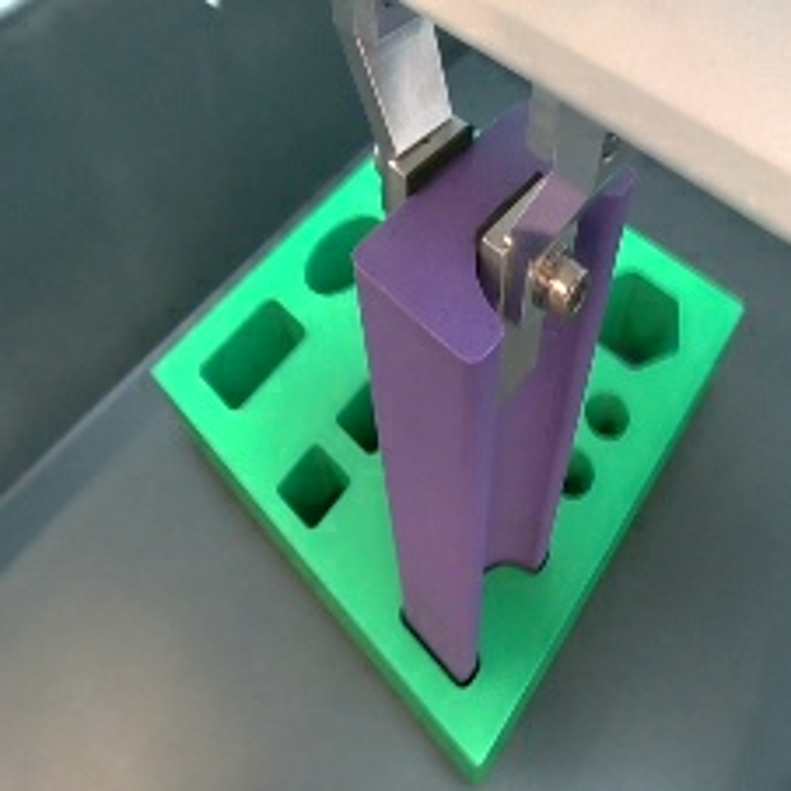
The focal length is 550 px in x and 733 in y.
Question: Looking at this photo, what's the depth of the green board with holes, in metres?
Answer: 0.285 m, roughly.

